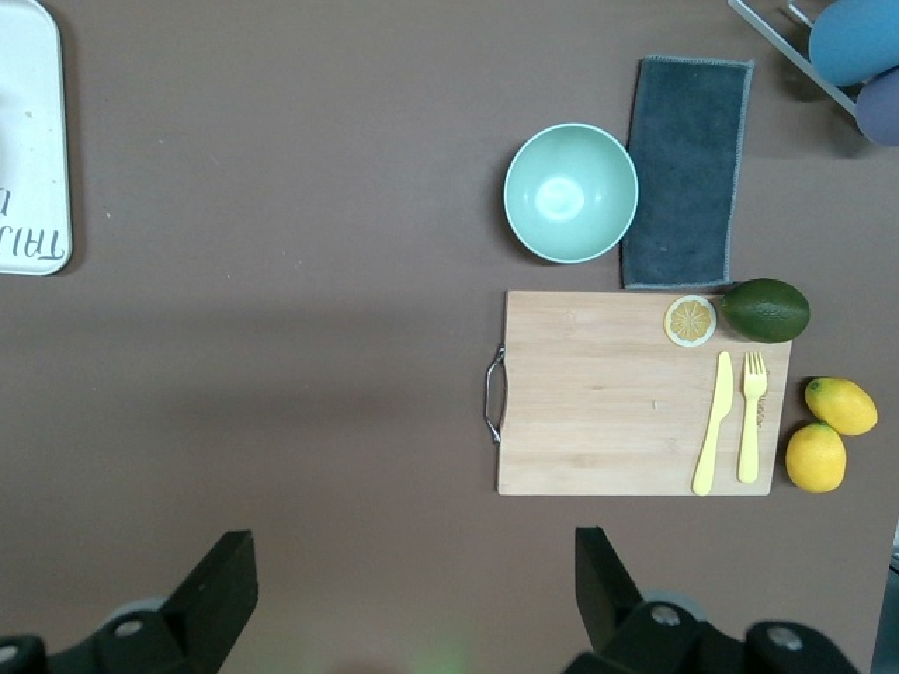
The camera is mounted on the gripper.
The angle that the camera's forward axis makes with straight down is 10 degrees.
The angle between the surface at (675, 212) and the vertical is 89 degrees.
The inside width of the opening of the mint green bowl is 4.8 inches.
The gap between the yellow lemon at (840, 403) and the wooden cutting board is 0.8 inches.
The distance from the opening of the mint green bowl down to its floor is 1.5 inches.
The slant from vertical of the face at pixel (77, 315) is 90 degrees.
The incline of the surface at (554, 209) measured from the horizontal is 1 degree.
